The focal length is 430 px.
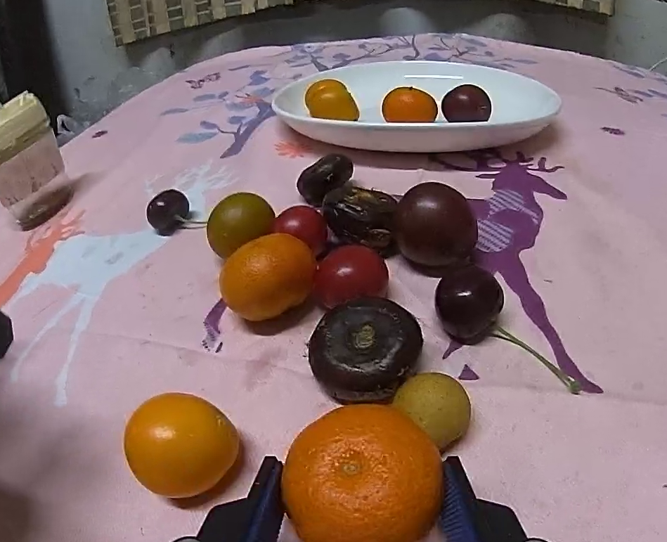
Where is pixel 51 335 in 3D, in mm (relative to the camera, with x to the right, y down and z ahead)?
(-164, 29, 212)

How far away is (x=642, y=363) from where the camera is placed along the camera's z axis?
0.145 metres

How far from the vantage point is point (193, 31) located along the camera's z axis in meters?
1.179

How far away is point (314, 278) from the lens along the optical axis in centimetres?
18.4

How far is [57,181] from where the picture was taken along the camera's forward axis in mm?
356

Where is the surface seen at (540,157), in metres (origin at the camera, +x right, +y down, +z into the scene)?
(0.154, -0.093, 0.297)

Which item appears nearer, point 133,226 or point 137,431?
point 137,431

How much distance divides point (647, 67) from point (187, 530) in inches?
53.19

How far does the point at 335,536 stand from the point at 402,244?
0.457 feet

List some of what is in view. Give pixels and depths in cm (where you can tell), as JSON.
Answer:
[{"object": "mandarin", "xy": [360, 483], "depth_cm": 9.3}, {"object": "white oval plate", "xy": [529, 107]}, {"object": "smooth orange fruit", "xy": [181, 445], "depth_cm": 11.7}]

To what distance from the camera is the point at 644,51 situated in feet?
2.768

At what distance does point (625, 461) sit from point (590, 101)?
45.0 cm

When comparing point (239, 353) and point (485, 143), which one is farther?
point (485, 143)

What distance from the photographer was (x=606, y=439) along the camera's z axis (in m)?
0.121

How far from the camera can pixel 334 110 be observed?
0.338 metres

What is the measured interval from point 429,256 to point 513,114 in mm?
246

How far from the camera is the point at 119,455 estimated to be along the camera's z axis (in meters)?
0.145
